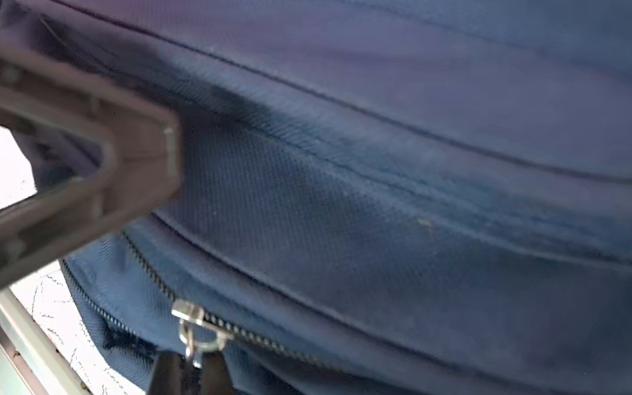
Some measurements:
In this image, the depth of the spot at (629, 133) is roughly 77 mm.
The camera depth at the spot at (398, 54) is 82 mm.
From where the picture was taken, the spot at (612, 63) is about 78 mm away.
The spot at (342, 9) and the spot at (398, 54) sit about 16 mm from each other.
Going straight from the spot at (99, 375) to the spot at (601, 137) covers 253 mm.
Of the spot at (601, 137) and the spot at (99, 375), the camera is closer to the spot at (601, 137).
